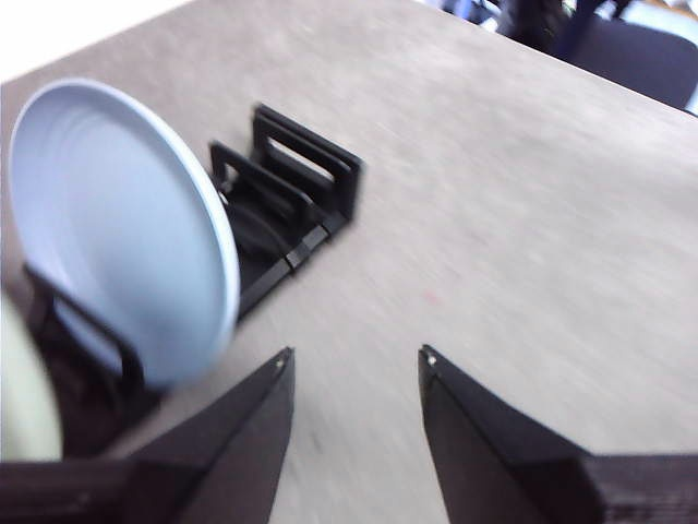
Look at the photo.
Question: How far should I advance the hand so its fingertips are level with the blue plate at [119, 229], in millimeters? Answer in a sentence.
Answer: Along the gripper's pointing direction, the blue plate at [119, 229] lies ahead of the fingertips by 198 millimeters.

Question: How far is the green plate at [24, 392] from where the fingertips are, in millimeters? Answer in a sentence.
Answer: The separation between the fingertips and the green plate at [24, 392] measures 163 millimeters.

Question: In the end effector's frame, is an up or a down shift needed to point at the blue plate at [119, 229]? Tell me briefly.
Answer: Move down.

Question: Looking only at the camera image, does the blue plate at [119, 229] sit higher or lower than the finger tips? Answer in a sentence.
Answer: In the camera image, the blue plate at [119, 229] appears higher than the finger tips.

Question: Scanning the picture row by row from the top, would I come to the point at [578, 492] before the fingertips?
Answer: No.

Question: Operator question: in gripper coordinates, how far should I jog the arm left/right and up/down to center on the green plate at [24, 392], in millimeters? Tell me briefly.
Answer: It's 140 millimeters to the left and 53 millimeters down.

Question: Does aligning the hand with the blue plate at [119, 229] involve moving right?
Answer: No

